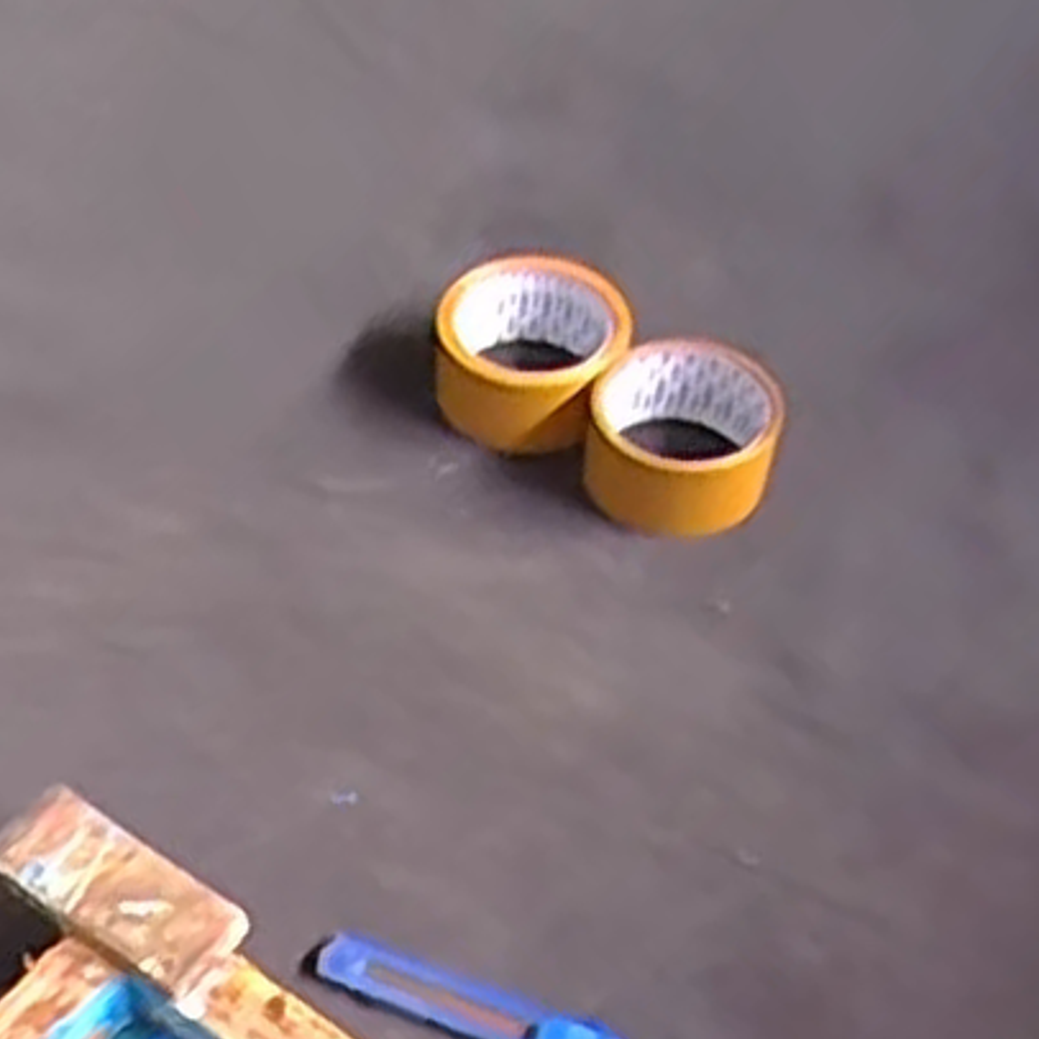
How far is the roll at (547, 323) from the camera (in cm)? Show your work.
Edges: (433, 334), (634, 334)
Real size ≈ 10.1 cm
Apparent size = 634 − 433 = 201 px
Focal length ≈ 1750 px
Distance from the camera = focal length × real size / apparent size = 1750 × 10.1 / 201 = 87.9 cm
